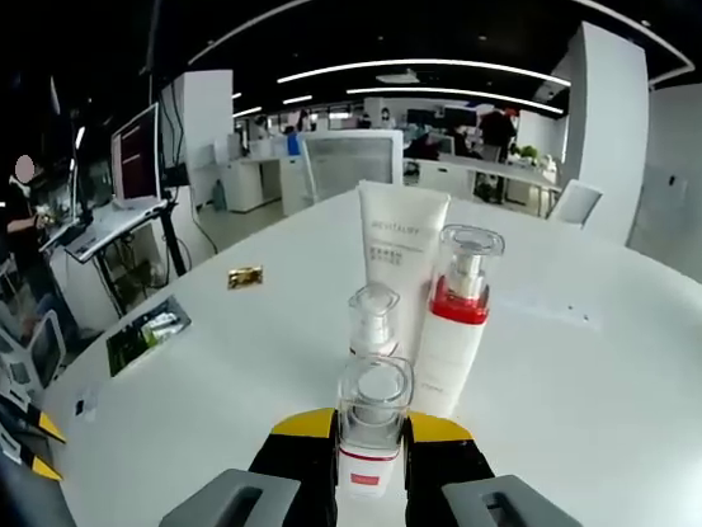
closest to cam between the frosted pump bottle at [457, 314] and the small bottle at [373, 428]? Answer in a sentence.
The closer one is the small bottle.

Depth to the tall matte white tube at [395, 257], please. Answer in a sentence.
The depth is 16.9 cm.

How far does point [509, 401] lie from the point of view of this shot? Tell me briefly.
Estimated at 20.4 cm.

